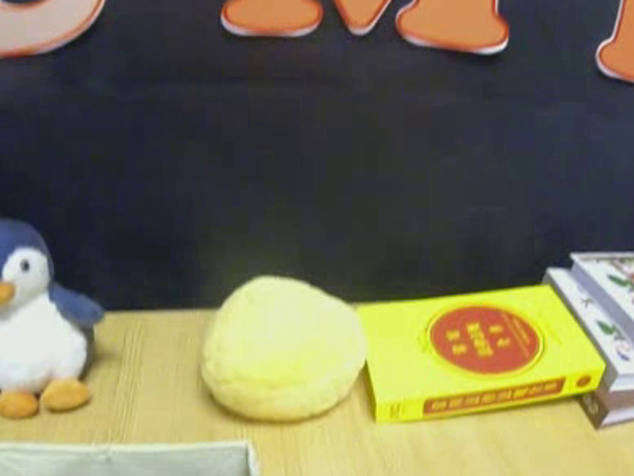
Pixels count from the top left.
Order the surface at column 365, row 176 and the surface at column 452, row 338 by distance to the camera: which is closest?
The surface at column 452, row 338.
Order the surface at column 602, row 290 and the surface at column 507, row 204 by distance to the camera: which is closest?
The surface at column 602, row 290.
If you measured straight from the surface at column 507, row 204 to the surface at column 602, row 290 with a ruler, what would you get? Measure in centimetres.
20.6 centimeters.
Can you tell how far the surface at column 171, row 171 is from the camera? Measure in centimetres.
72.1 centimeters.
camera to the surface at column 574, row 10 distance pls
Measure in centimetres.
63.5 centimeters.
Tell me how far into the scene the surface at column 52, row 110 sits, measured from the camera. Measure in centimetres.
66.6 centimeters.
